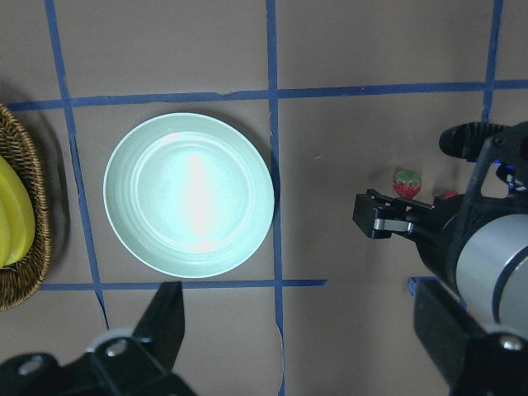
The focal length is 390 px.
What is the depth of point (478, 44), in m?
0.413
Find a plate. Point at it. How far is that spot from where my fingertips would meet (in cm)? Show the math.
Where the fingertips would meet: pixel (298, 290), depth ≈ 15.9 cm
Plate: pixel (187, 189), depth ≈ 46.3 cm
Ahead = object depth − fingertip depth = 46.3 − 15.9 = 30.4 cm
Right of the fingertips ≈ -11.1 cm
Down from the fingertips ≈ -4.7 cm
Total distance = √(ahead² + right² + down²) = √(30.4² + (-11.1)² + (-4.7)²) = 32.7 cm
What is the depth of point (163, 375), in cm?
8.2
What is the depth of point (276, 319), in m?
0.515
